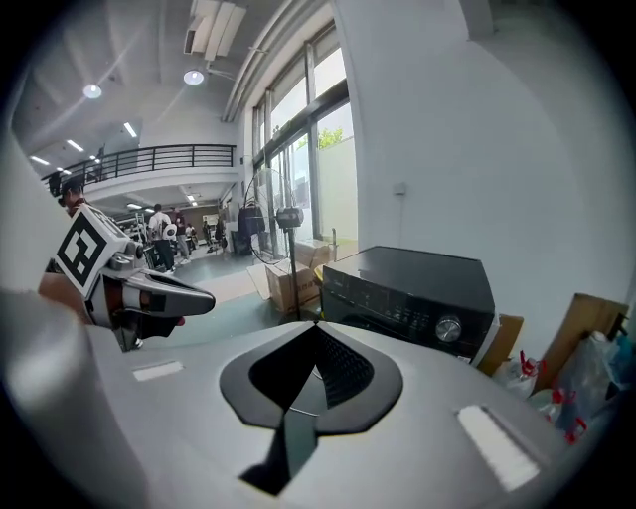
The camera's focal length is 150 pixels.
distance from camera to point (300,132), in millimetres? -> 2012 millimetres.
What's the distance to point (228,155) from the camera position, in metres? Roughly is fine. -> 3.72 metres.
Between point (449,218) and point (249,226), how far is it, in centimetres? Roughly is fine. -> 354 centimetres.
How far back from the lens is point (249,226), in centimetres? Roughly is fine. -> 331 centimetres.
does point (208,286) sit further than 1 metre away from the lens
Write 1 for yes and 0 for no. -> 1
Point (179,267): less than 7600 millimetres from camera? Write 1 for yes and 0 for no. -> 1
